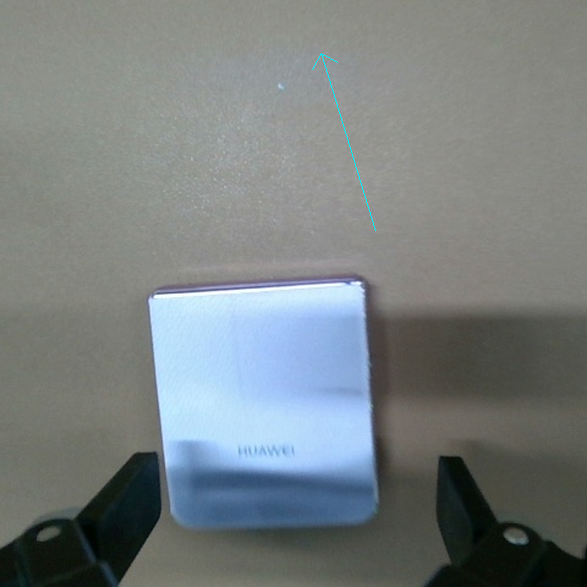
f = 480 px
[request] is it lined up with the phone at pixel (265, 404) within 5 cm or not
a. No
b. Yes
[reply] b
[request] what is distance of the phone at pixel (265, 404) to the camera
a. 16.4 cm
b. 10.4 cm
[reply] a
